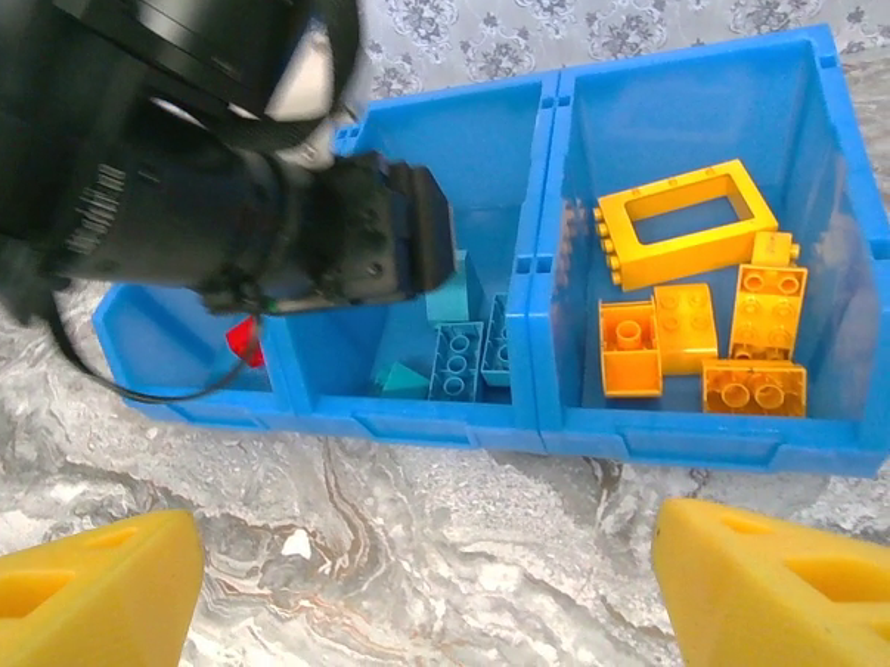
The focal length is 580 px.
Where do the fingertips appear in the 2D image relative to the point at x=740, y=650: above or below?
above
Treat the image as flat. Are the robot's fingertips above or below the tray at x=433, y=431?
below
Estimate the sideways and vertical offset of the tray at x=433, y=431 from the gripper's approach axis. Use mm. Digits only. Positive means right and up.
8, -137
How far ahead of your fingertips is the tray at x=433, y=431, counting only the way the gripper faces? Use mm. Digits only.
209
